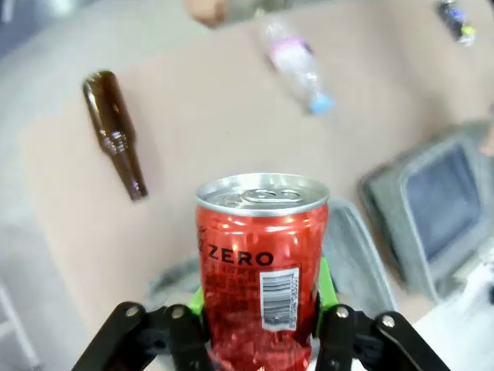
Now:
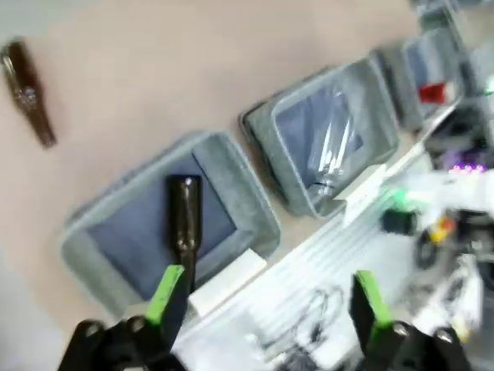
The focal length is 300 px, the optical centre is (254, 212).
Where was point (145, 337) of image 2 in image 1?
on the gripper
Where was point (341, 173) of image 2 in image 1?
[462, 250]
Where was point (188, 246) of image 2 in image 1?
hidden
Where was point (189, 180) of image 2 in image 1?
hidden
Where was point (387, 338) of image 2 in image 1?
on the gripper
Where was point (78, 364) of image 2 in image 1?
on the gripper
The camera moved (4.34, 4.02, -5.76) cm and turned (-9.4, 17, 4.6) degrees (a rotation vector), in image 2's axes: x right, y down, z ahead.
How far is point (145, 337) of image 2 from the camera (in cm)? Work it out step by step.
Match in image 1: it moves with the camera, so can't triangulate
Depth: about 8.9 cm
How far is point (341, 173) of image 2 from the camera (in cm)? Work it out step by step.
Match in image 1: (462, 250)
Lens distortion: too large to triangulate
Depth: about 56.8 cm
